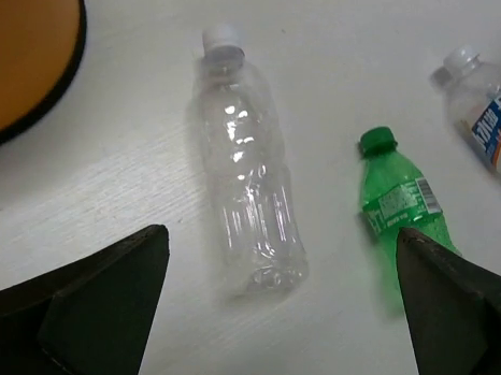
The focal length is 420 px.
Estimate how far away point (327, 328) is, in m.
0.353
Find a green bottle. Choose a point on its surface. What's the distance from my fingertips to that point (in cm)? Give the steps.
Where the fingertips would meet: at (279, 236), depth ≈ 14.9 cm
Green bottle: at (397, 198), depth ≈ 34.2 cm
Ahead = object depth − fingertip depth = 34.2 − 14.9 = 19.3 cm
Right of the fingertips ≈ 8.8 cm
Down from the fingertips ≈ -0.9 cm
Straight-line distance = √(ahead² + right² + down²) = √(19.3² + 8.8² + (-0.9)²) = 21.2 cm
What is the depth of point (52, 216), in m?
0.305
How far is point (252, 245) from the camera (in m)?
0.348
